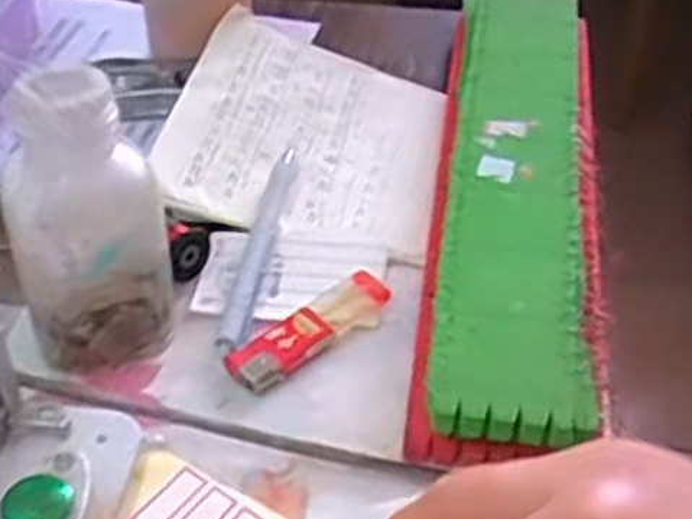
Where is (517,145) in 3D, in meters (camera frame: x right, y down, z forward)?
(0.084, -0.056, 0.507)

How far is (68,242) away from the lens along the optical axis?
1.354 ft

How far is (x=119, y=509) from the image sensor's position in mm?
385

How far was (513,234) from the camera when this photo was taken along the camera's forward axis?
46.3 centimetres

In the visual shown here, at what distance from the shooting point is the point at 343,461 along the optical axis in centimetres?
41.5

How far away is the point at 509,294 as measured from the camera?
0.437 m

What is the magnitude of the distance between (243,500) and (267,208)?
16.7cm

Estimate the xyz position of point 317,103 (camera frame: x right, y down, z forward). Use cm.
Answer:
(-1.6, -8.7, 57.8)

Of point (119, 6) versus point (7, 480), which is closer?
point (7, 480)

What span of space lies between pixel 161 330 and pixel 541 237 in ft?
0.568

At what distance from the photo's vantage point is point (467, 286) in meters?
0.440

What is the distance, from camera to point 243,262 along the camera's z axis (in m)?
0.497

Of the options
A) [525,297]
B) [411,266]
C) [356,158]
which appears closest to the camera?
[525,297]

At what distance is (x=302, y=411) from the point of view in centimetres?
43.7

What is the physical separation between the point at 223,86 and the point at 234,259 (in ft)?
0.376

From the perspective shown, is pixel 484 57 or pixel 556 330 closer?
pixel 556 330

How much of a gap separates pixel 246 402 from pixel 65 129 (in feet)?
0.443

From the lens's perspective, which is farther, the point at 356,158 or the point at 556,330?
the point at 356,158

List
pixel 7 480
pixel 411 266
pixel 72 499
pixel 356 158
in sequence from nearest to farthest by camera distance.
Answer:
pixel 72 499
pixel 7 480
pixel 411 266
pixel 356 158

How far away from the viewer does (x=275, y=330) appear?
1.507 feet

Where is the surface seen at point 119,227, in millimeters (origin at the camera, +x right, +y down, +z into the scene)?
(-92, -13, 423)

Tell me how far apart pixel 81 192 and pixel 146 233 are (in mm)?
38

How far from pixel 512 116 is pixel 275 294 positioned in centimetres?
15.2
